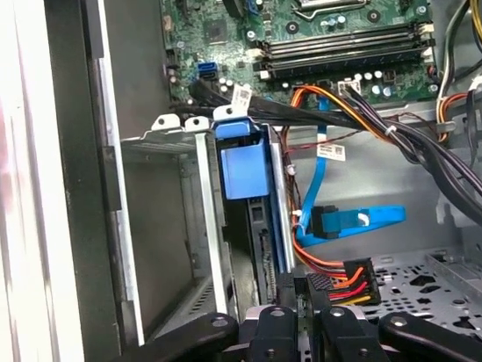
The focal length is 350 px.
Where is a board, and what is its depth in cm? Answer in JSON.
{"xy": [204, 32], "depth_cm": 32.4}
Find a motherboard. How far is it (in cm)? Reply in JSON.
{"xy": [272, 17], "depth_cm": 32.2}
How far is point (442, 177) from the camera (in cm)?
21.7
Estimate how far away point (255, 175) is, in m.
0.178
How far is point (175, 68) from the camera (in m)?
0.321
